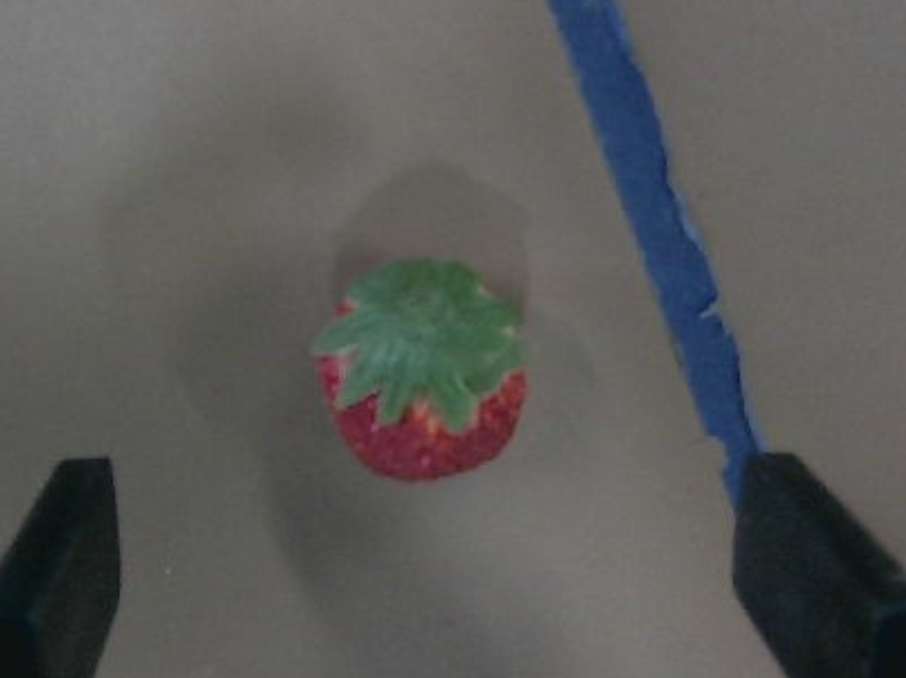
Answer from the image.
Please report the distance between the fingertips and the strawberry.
around 0.026 m
